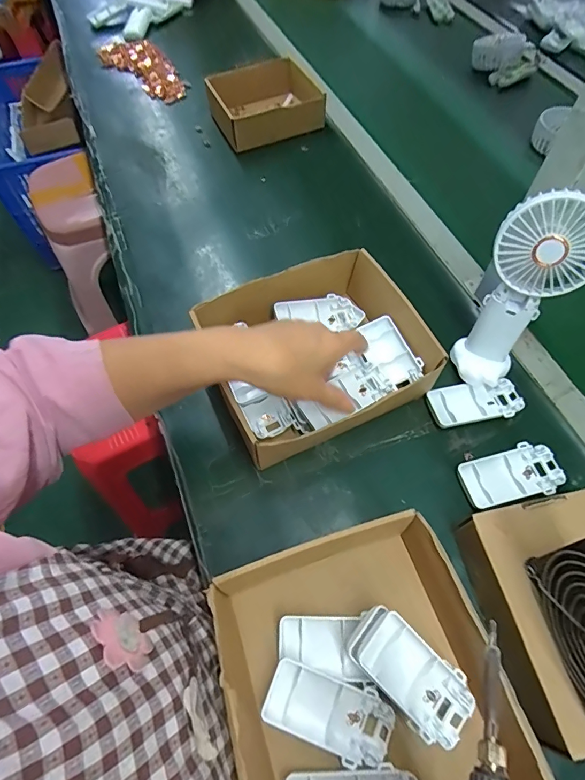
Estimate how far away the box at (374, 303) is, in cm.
45.8
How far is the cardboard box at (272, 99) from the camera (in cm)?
71.4
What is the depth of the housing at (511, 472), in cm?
41.7
